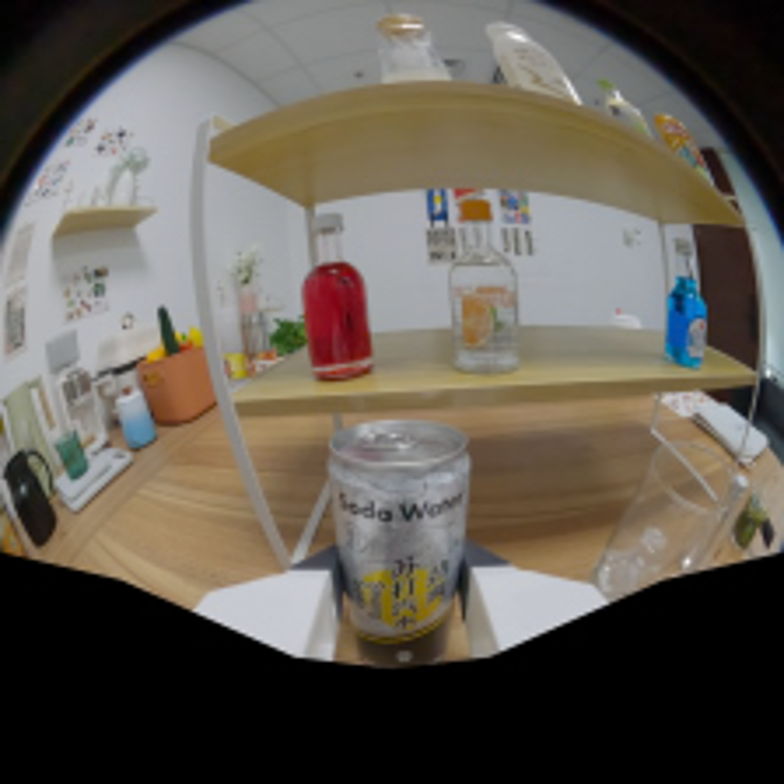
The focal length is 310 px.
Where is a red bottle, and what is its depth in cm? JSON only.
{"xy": [337, 320], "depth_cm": 16.4}
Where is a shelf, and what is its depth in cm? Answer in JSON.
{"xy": [526, 365], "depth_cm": 17.1}
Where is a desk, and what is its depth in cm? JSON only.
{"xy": [176, 509], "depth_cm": 28.9}
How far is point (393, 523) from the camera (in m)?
0.09
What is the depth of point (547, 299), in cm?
178.0
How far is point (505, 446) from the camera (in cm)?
38.2
